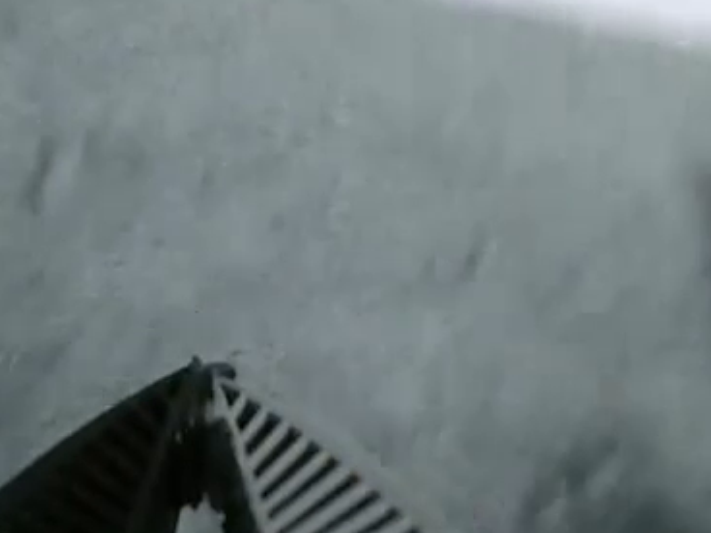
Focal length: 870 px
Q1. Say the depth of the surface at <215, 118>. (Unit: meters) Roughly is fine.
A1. approx. 0.32 meters

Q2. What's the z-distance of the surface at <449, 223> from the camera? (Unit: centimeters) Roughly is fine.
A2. approx. 31 centimeters

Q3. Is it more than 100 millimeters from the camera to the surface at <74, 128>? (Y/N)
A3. Y

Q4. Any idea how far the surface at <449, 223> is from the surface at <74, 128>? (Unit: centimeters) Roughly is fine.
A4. approx. 14 centimeters

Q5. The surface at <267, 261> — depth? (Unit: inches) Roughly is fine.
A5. approx. 11 inches

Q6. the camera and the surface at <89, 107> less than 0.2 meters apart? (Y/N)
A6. N

